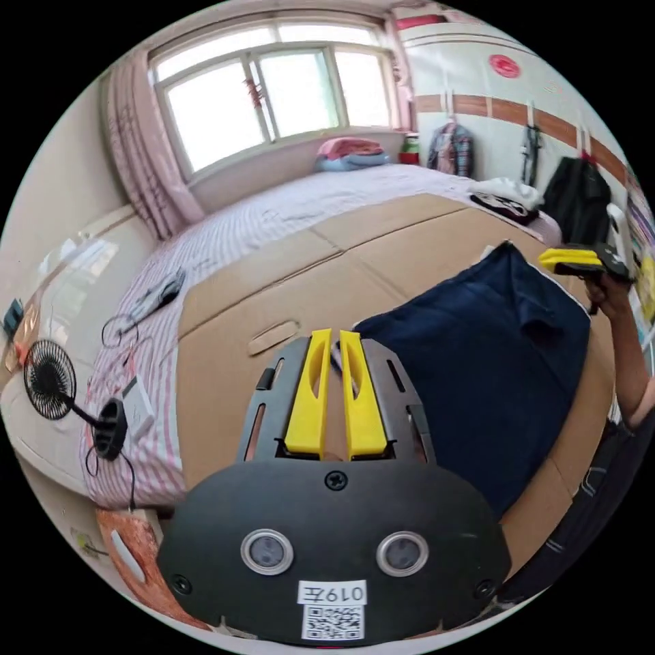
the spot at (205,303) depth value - 61.7 centimetres
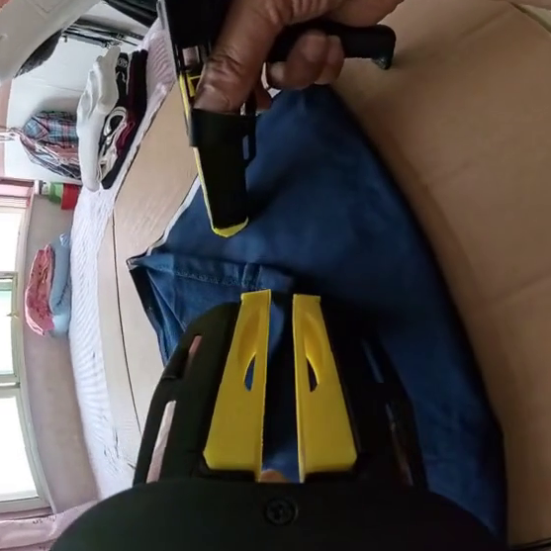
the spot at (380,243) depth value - 20.1 centimetres
